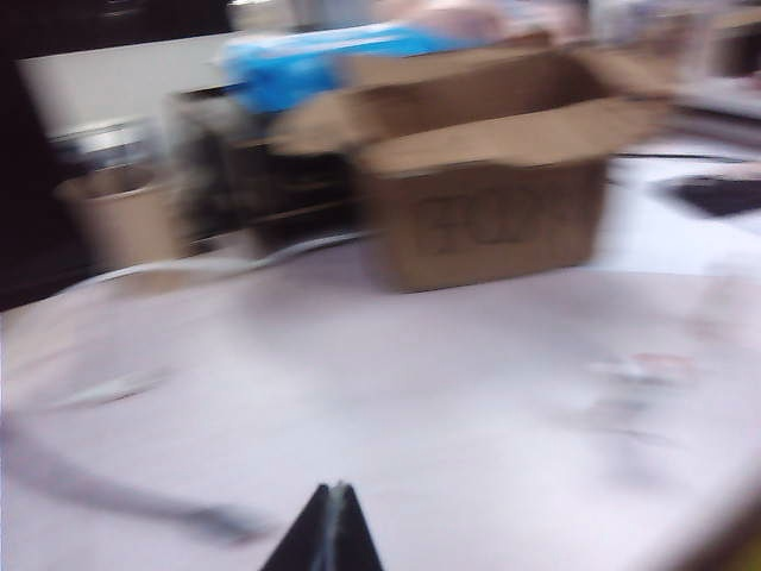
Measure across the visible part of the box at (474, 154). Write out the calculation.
Real size ≈ 18.7 cm
Edge pixels: (466, 55), (484, 279)
Size in pixels = √((484 - 466)² + (279 - 55)²) = 225 px
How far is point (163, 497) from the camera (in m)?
0.28
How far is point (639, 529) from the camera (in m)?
0.24
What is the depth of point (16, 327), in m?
0.42
